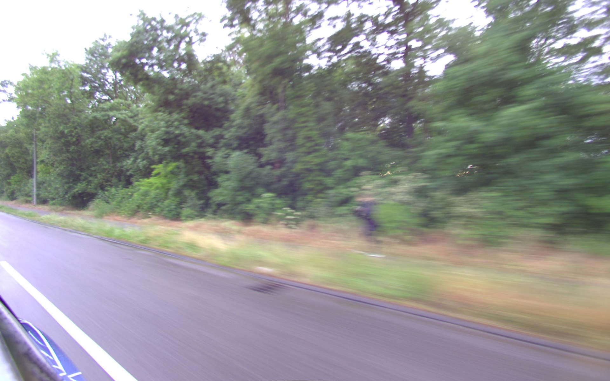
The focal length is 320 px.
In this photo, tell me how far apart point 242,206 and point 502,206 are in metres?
11.5

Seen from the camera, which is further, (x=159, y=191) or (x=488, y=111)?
(x=159, y=191)

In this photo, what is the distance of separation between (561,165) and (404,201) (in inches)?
197

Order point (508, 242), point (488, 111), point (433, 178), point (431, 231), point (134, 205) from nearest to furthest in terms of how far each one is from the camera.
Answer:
1. point (508, 242)
2. point (488, 111)
3. point (431, 231)
4. point (433, 178)
5. point (134, 205)

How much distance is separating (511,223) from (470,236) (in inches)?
58.9

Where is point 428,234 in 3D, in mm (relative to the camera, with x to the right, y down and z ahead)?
(4617, 1569, 11459)

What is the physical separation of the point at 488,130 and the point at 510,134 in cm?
90

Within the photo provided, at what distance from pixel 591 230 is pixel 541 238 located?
1954 millimetres

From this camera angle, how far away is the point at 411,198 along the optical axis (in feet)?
39.4

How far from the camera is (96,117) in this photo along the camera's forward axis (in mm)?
32882

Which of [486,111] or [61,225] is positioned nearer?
[486,111]

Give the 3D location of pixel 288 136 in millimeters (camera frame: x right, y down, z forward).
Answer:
(-642, -2829, 17520)

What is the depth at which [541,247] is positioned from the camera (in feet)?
26.1

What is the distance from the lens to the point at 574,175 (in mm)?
8729

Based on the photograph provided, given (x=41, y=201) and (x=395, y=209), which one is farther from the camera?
(x=41, y=201)

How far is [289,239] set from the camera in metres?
11.8

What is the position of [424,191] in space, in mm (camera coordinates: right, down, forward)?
(5415, 75, 13809)

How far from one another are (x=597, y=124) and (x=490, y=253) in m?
4.61

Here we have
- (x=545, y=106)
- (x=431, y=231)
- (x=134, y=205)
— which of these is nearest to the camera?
(x=545, y=106)

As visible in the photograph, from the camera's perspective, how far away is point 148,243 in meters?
10.3

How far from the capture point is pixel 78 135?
108ft

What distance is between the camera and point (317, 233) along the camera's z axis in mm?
12011

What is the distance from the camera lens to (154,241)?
10.3 meters
